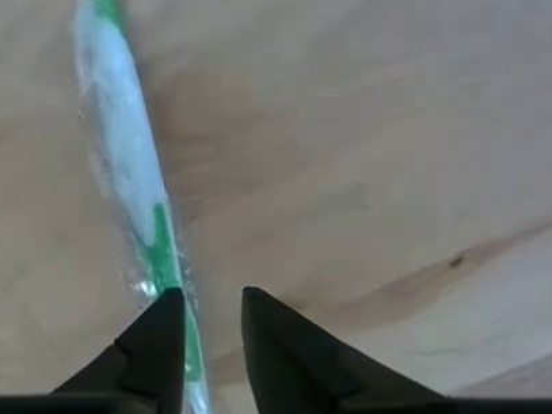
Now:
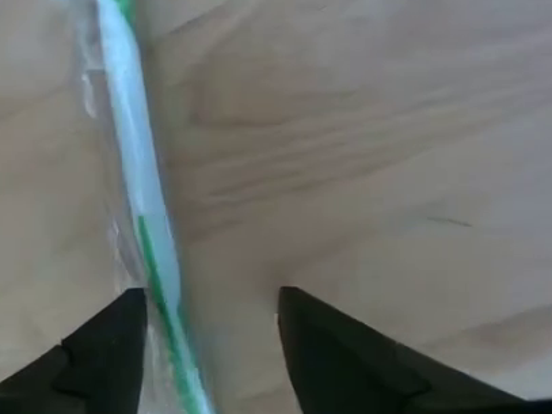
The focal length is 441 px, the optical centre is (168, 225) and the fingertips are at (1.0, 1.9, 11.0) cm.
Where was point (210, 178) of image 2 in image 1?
[177, 183]
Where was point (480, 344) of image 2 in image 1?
[388, 299]
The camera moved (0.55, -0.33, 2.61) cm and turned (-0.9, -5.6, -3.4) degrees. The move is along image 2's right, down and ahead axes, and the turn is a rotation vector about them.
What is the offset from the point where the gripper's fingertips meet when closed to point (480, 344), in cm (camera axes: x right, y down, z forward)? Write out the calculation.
Match in image 1: (388, 299)
Lens distortion: small
Without the rotation = (388, 299) rotated by (0.9, 5.6, 3.4) degrees = (439, 311)
Disparity in x = 439 - 480 = -41 px
Pixels from centre = 439 - 168 = 271 px
Depth = (focal length * move right - pixels from centre * move ahead) / disparity = (441 * 0.55 - 271 * 2.61) / (-41) = (242.55 - 707.31) / (-41) = -464.76 / (-41) = 11.3 cm
Right of the camera = (x - centre x) * depth / focal length = (480 - 168) * 11.3 / 441 = 8.0 cm
Down from the camera = (y - centre y) * depth / focal length = (344 - 225) * 11.3 / 441 = 3.0 cm
From the fingertips = (right, down, depth) - fingertips = (8.0, 3.0, 11.3) - (1.0, 1.9, 11.0) = (7.0, 1.1, 0.3) cm
Between the fingers? no
